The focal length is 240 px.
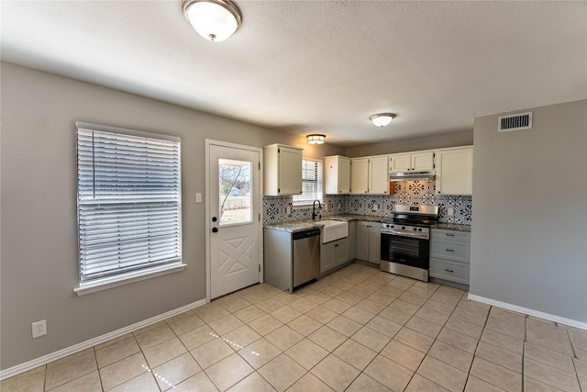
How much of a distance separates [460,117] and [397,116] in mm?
911

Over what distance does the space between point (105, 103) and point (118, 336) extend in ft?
7.54

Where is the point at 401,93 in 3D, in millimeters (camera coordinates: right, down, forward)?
(1101, -1050, 2445)

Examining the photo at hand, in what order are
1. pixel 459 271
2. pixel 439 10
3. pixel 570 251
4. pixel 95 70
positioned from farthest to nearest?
pixel 459 271, pixel 570 251, pixel 95 70, pixel 439 10

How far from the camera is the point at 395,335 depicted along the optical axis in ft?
7.98

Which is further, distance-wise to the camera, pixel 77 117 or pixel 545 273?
pixel 545 273

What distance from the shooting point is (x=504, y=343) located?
230 centimetres

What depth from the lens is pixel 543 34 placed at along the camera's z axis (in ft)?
4.96

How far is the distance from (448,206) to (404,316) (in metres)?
2.33

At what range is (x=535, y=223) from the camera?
110 inches

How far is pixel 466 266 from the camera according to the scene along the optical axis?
3.50 m

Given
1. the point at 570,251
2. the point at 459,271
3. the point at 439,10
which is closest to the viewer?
the point at 439,10

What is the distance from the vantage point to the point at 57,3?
1282 millimetres

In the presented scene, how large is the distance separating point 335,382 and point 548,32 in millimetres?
2785

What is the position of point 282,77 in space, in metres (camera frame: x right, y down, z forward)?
(-0.10, -1.05, 2.12)

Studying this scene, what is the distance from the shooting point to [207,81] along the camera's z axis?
2.20 meters

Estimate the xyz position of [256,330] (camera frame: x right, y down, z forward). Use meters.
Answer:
(-0.39, 1.42, 2.53)

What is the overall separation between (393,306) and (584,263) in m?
2.00

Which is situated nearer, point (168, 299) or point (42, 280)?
point (42, 280)

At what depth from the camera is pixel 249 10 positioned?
1.32 metres

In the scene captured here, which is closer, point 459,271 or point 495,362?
point 495,362

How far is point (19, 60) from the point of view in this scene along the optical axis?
6.02 ft

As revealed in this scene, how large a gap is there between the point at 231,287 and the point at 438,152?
12.9ft
